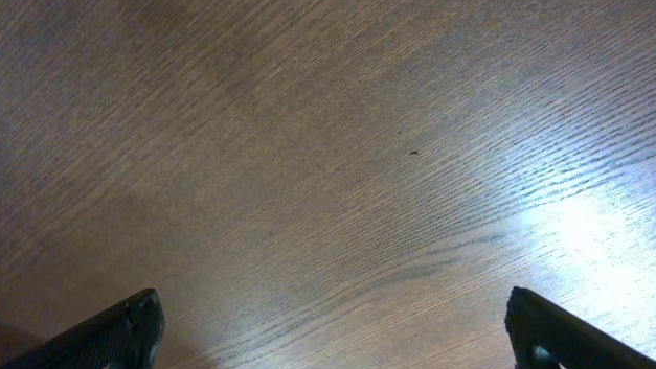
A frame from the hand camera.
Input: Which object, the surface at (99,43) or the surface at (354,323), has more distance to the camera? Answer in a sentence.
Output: Out of the surface at (99,43) and the surface at (354,323), the one further from the camera is the surface at (354,323).
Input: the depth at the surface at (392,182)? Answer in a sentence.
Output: In camera coordinates, the surface at (392,182) has a depth of 0.213 m.
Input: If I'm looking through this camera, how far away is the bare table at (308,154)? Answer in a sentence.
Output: The bare table at (308,154) has a depth from the camera of 0.209 m.
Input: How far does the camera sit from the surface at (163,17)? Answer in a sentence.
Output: The distance between the lens and the surface at (163,17) is 0.184 m.
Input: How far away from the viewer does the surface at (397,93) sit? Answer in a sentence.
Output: The photo places the surface at (397,93) at a depth of 0.193 m.
